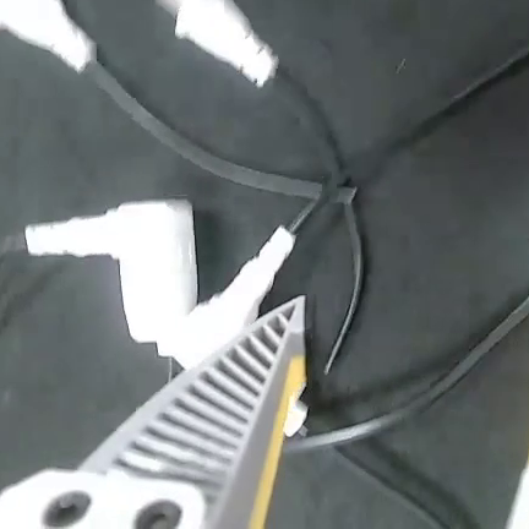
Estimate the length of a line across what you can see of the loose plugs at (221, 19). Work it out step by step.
True span ≈ 2.2 cm
Opposite edges: (192, 41), (238, 8)
Span in the image = √((238 − 192)² + (41 − 8)²) = 57 px
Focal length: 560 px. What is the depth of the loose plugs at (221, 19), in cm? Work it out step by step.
Distance = focal length × true span / span in the image = 560 × 2.2 / 57 = 21.6 cm
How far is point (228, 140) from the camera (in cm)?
22.4
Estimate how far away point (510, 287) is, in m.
0.209
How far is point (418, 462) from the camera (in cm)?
21.6
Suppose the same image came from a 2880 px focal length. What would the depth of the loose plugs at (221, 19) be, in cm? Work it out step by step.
Distance = focal length × true span / span in the image = 2880 × 2.2 / 57 = 111.2 cm
